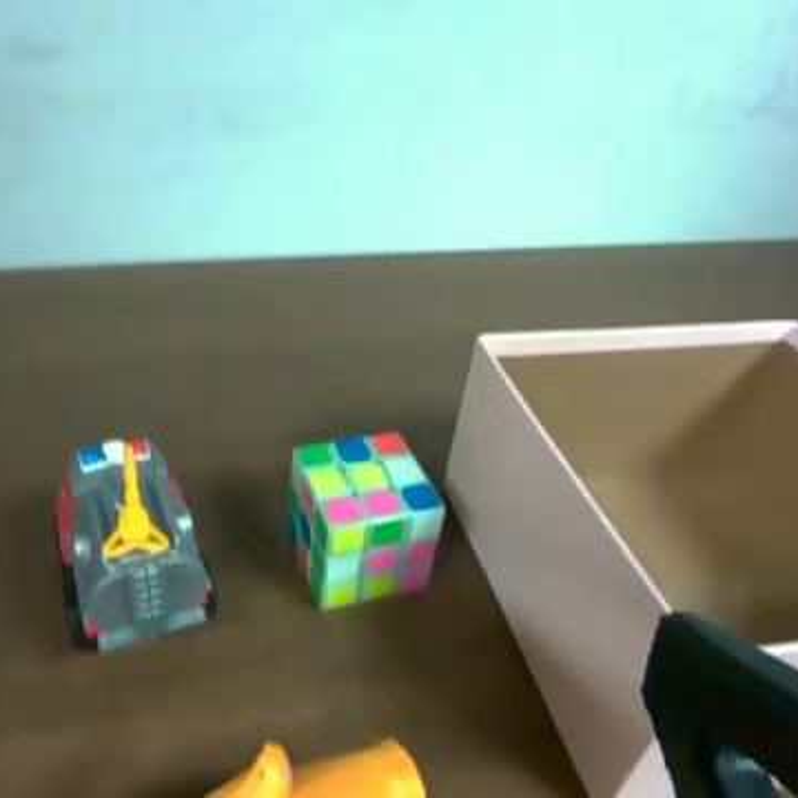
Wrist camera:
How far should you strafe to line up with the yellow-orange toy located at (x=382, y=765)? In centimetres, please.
right 2.2 centimetres
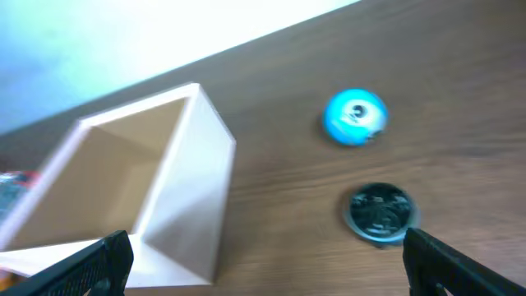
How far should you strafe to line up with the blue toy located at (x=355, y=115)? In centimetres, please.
right 9.0 centimetres
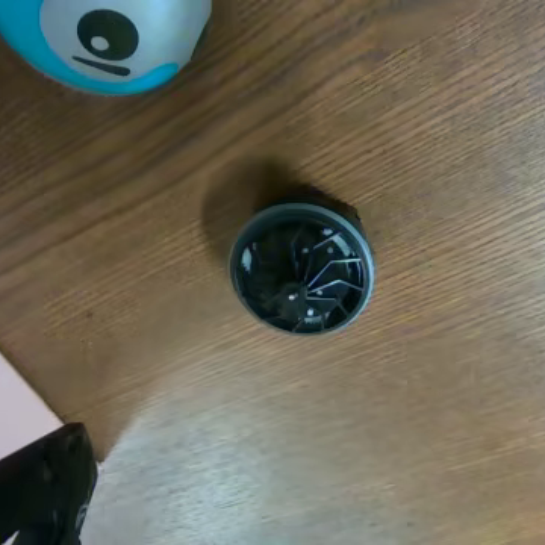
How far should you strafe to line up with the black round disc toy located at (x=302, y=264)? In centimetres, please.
left 1.0 centimetres
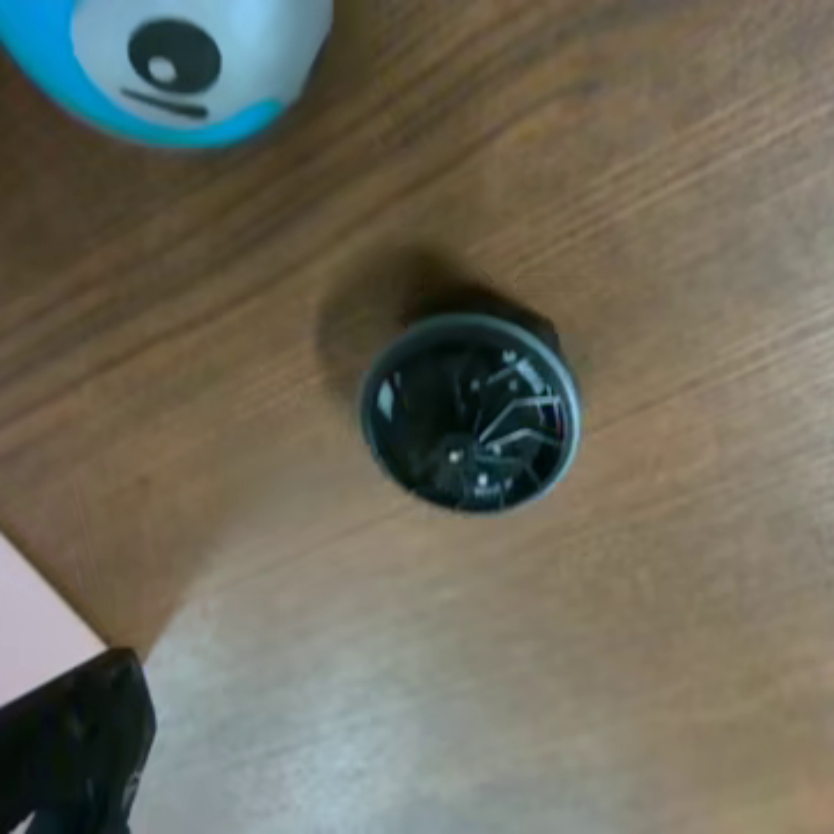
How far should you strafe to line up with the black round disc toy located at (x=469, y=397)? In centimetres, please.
left 1.0 centimetres
